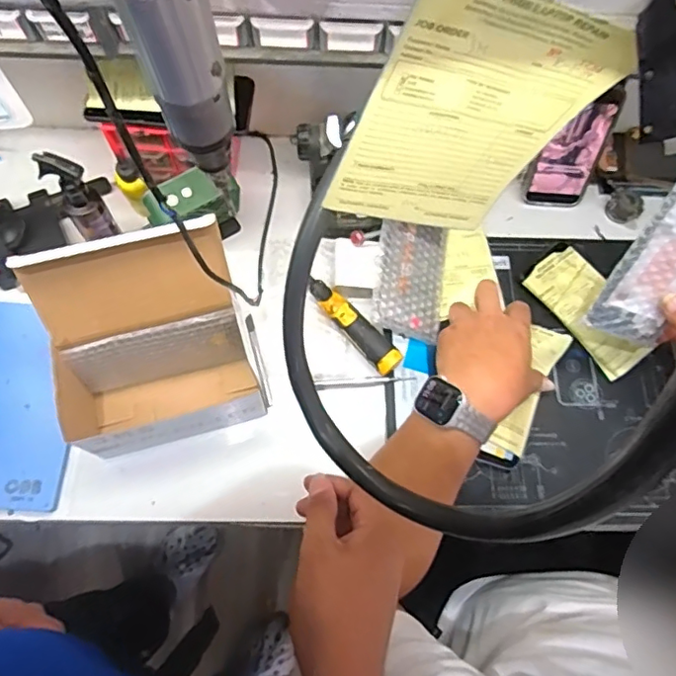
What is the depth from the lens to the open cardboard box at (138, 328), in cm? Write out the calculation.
Edges: (52, 372), (252, 318)
Actual size parallel to the image plane ≈ 19.9 cm
Size in the image = √((252 − 52)² + (372 − 318)²) = 207 px
Focal length ≈ 560 px
Depth = focal length × actual size ÷ size in the image = 560 × 19.9 ÷ 207 = 53.8 cm
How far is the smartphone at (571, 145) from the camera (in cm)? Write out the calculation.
Edges: (624, 80), (567, 206)
Actual size parallel to the image plane ≈ 16.5 cm
Size in the image = √((624 − 567)² + (206 − 80)²) = 138 px
Depth = focal length × actual size ÷ size in the image = 560 × 16.5 ÷ 138 = 67.0 cm
